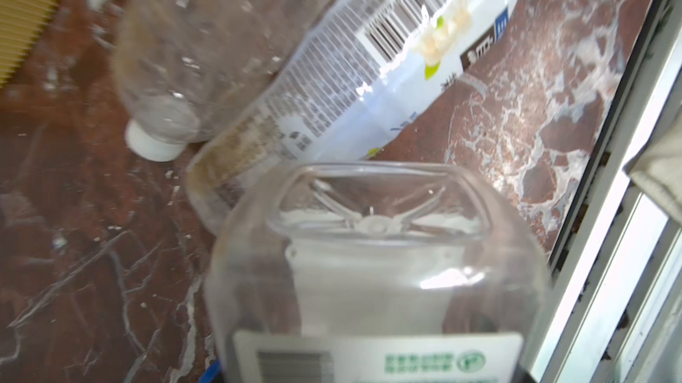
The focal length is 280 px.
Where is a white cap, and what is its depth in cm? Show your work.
Pixel: (148, 147)
Opposite edges: (125, 132), (177, 156)
Size in the image = sqrt((177 - 125)^2 + (156 - 132)^2) = 57 px
True size ≈ 3.1 cm
Depth = focal length * true size / size in the image = 280 * 3.1 / 57 = 15.2 cm
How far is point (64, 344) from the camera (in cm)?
22.3
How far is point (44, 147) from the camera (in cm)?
20.0
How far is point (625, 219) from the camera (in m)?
0.173
